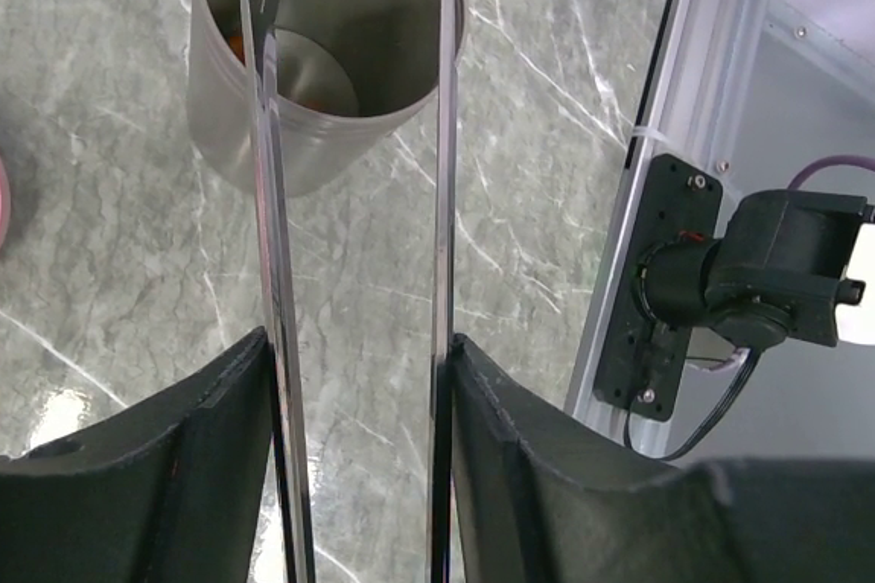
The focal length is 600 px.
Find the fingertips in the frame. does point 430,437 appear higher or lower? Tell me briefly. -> In the frame, point 430,437 appears lower than the fingertips.
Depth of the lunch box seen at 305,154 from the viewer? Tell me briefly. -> Estimated at 259 millimeters.
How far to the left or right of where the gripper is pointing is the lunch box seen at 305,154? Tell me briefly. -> 31 millimeters to the left to line up with the lunch box seen at 305,154.
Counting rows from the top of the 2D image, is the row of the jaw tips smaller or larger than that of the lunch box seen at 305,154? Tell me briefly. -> The row number is larger for the jaw tips.
